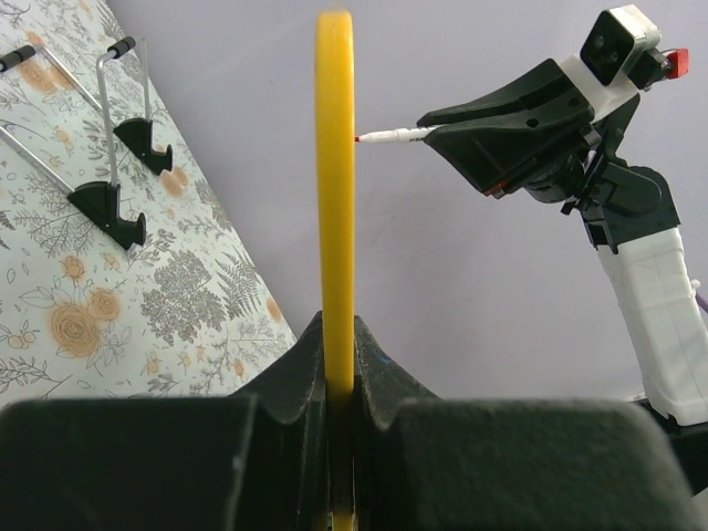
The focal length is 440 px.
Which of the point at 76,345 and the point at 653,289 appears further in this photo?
the point at 653,289

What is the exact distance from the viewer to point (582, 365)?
0.732m

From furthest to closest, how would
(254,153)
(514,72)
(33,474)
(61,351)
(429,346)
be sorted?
(429,346) → (254,153) → (514,72) → (61,351) → (33,474)

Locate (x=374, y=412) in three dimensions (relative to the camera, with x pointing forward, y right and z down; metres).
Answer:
(0.069, 0.005, 0.023)

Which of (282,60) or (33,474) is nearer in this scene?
(33,474)

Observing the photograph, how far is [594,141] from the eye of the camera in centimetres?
32.4

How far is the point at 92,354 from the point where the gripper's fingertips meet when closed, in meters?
0.270

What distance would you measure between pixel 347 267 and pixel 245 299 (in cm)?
55.4

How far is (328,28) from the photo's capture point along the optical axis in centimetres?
6.8

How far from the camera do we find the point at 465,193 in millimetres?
679

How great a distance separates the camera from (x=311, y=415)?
0.080 m

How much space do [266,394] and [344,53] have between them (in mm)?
60

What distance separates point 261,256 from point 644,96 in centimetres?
62.5

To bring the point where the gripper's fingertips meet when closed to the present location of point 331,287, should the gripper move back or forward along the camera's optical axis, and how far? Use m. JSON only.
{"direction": "back", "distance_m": 0.072}

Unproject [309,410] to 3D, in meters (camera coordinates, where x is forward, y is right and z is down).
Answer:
(0.078, -0.006, 0.025)

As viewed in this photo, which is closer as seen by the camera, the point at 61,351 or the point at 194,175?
the point at 61,351

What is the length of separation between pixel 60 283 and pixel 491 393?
0.676 meters

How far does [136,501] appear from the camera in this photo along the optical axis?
0.029 metres

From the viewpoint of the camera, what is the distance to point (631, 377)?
727 millimetres

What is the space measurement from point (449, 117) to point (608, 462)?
321 mm

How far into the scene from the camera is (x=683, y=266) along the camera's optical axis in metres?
0.390

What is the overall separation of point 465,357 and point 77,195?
0.617 metres

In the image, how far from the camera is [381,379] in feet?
0.291

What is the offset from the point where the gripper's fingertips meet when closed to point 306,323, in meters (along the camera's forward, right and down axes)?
(0.604, -0.065, 0.076)

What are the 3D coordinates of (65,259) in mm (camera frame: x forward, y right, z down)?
(348, -227, -8)

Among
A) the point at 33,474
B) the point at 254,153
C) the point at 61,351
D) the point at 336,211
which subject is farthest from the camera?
the point at 254,153

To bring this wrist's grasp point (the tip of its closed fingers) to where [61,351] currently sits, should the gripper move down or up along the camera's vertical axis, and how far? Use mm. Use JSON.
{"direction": "down", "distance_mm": 40}
